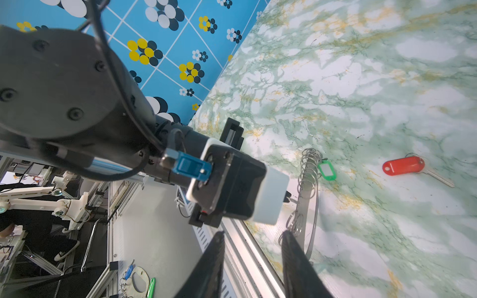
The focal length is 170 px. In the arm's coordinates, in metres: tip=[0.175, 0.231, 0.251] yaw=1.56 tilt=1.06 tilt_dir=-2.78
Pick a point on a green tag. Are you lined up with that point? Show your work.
Green tag: at (325, 167)
Where the gripper would land if lowered straight down: (330, 238)
Offset right in the picture ≈ 0.016 m (measured parallel to the ground, though from here the point appears left of the landing spot)
Offset up in the picture ≈ 0.112 m
Picture right, in the arm's axes = (cos(yaw), sin(yaw)) = (cos(1.56), sin(1.56)) = (0.011, 1.000)
Picture up, in the arm's axes = (-sin(yaw), cos(yaw)) = (-1.000, 0.011)
Move = offset right × picture right + offset up × picture up = 0.016 × (0.011, 1.000) + 0.112 × (-1.000, 0.011) = (-0.112, 0.017) m
New position = tip + move = (0.175, 0.231) + (-0.112, 0.017) = (0.063, 0.248) m
Distance to move = √((-0.112)² + 0.017²) = 0.113 m
Lined up (within 0.02 m)? 0.113 ≥ 0.02, so no
